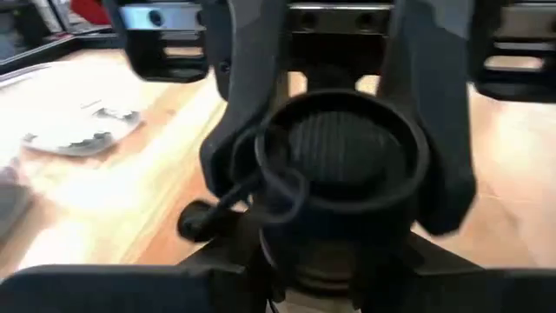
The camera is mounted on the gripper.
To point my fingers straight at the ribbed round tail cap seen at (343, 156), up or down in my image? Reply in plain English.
In this camera frame, the fingers aim at the ribbed round tail cap seen at (343, 156) once they move up.
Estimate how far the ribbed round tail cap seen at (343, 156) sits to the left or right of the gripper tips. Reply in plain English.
I need to move sideways to line up with the ribbed round tail cap seen at (343, 156), and the move is 2 mm right.
